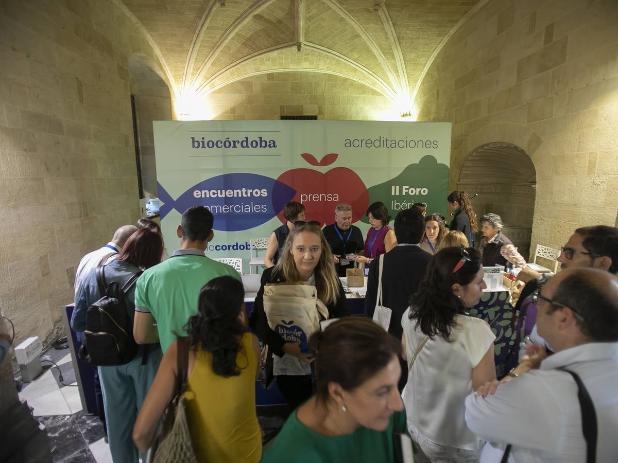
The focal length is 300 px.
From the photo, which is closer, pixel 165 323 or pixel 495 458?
pixel 495 458

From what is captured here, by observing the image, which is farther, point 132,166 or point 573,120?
point 132,166

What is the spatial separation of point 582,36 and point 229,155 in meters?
5.35

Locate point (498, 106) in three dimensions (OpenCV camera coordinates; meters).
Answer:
(3.67, -2.42, 5.64)

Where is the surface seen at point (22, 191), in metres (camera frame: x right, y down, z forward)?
(-3.41, -0.48, 3.78)

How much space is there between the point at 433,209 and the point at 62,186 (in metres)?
5.82

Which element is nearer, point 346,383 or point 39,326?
point 346,383

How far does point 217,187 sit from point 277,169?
1.04m

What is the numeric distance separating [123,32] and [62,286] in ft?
17.4

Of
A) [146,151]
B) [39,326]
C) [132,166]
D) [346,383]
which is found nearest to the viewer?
[346,383]

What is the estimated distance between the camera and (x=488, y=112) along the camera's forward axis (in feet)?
19.5

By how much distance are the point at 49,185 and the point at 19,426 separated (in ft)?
11.4

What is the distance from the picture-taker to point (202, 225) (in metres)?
1.93

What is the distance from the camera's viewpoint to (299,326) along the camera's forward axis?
1.77 metres

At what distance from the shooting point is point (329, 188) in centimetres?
527

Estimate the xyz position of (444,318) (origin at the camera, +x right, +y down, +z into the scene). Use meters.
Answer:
(0.63, 0.40, 1.36)

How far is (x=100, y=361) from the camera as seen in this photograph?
181 cm

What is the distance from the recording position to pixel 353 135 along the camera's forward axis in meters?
5.12

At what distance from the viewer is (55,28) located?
4.38 metres

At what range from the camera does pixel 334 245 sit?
3.74 meters

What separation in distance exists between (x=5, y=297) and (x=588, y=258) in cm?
547

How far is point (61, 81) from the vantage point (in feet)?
14.7

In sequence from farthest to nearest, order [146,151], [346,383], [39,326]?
[146,151] → [39,326] → [346,383]
